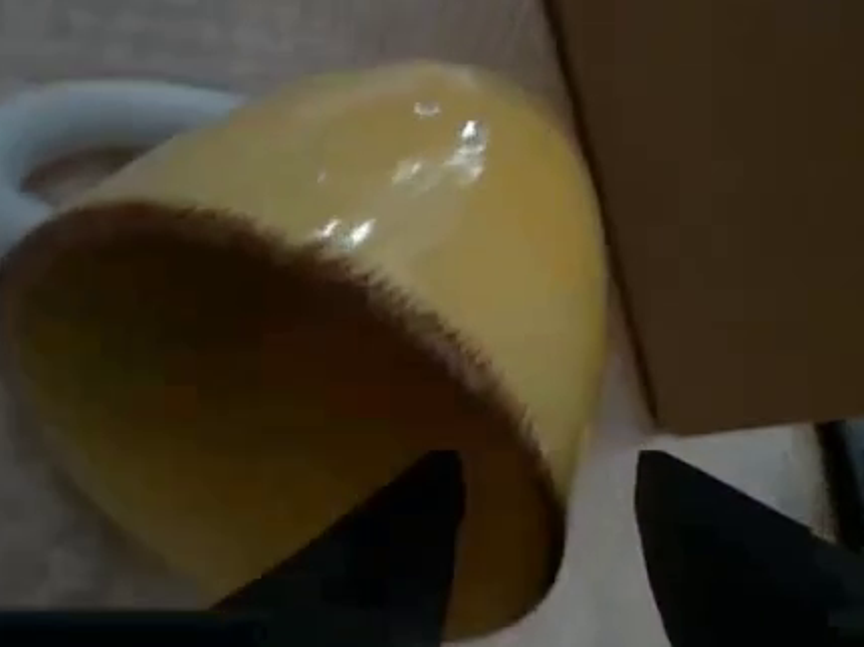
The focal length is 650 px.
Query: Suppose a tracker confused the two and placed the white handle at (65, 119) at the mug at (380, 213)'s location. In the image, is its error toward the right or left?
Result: right
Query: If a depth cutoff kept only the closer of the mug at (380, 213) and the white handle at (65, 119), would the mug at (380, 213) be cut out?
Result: no
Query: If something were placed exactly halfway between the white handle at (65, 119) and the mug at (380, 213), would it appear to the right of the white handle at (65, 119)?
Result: yes
